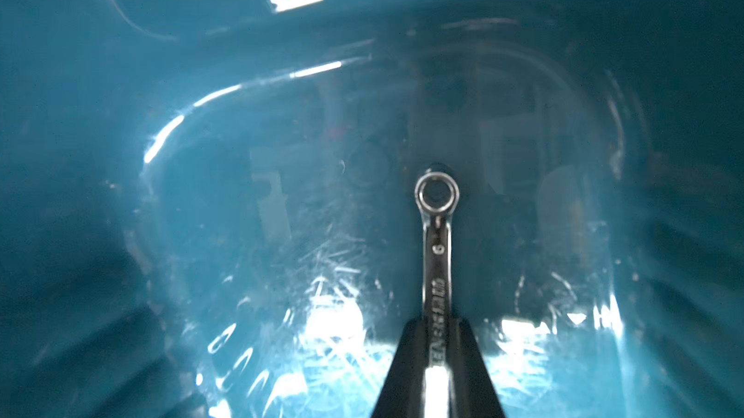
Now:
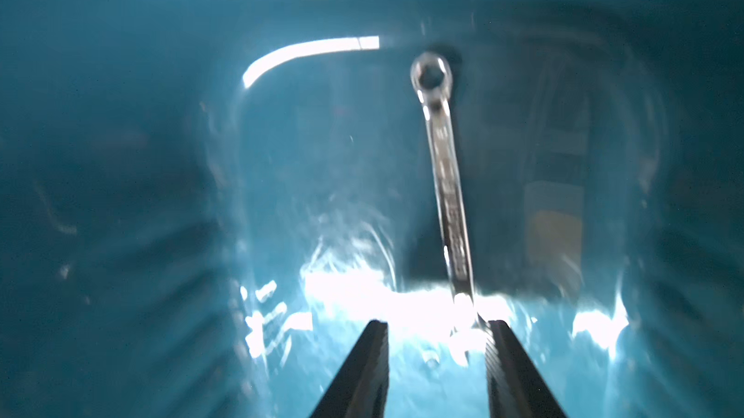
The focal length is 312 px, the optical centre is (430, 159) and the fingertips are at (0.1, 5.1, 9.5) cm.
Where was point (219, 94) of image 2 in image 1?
[129, 167]
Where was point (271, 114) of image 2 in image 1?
[196, 174]
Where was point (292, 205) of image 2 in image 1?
[236, 272]
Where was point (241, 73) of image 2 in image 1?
[153, 138]
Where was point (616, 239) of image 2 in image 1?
[600, 238]
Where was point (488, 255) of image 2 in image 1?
[482, 280]
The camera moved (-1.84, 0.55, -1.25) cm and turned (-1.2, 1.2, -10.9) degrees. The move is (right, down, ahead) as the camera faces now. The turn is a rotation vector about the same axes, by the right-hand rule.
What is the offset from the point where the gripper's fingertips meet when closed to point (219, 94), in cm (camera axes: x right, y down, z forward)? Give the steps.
In image 1: (129, 167)
Lens distortion: small
Without the rotation = (129, 167) rotated by (1.2, -1.2, 10.9) degrees = (120, 102)
Parallax in x = 120 - 219 = -99 px
Pixels from centre = 120 - 430 = -310 px
Depth = (focal length * move right - pixels from centre * move ahead) / parallax = (312 * (-1.84) - (-310) * (-1.25)) / (-99) = (-574.08 - 387.5) / (-99) = -961.58 / (-99) = 9.7 cm
Right of the camera = (x - centre x) * depth / focal length = (219 - 430) * 9.7 / 312 = -6.6 cm
Down from the camera = (y - centre y) * depth / focal length = (94 - 159) * 9.7 / 312 = -2.0 cm
From the fingertips = (right, down, depth) - fingertips = (-6.6, -2.0, 9.7) - (0.1, 5.1, 9.5) = (-6.7, -7.1, 0.2) cm
Between the fingers? no
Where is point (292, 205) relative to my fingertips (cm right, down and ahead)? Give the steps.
In image 1: (236, 272)
Lens distortion: small
Without the rotation = (236, 272) rotated by (1.2, -1.2, 10.9) degrees = (211, 227)
Parallax in x = 211 - 292 = -81 px
Pixels from centre = 211 - 430 = -219 px
Depth = (focal length * move right - pixels from centre * move ahead) / parallax = (312 * (-1.84) - (-219) * (-1.25)) / (-81) = (-574.08 - 273.75) / (-81) = -847.83 / (-81) = 10.5 cm
Right of the camera = (x - centre x) * depth / focal length = (292 - 430) * 10.5 / 312 = -4.6 cm
Down from the camera = (y - centre y) * depth / focal length = (205 - 159) * 10.5 / 312 = 1.5 cm
From the fingertips = (right, down, depth) - fingertips = (-4.6, 1.5, 10.5) - (0.1, 5.1, 9.5) = (-4.7, -3.6, 1.0) cm
Between the fingers? no
